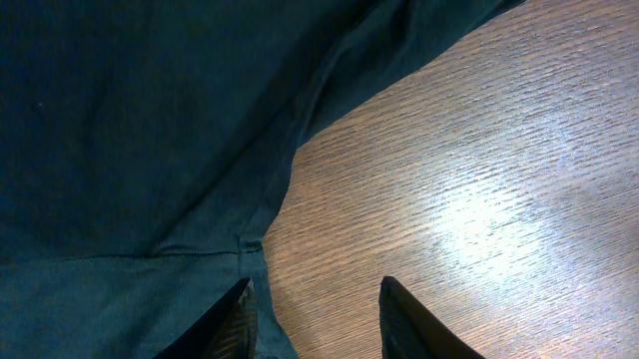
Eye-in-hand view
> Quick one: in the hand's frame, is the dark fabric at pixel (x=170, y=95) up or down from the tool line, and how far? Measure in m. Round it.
up by 0.05
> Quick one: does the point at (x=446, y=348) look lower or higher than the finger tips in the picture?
lower
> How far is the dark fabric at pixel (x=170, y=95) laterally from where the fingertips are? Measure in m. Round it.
left by 0.05
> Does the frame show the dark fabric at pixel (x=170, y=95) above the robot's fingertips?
yes
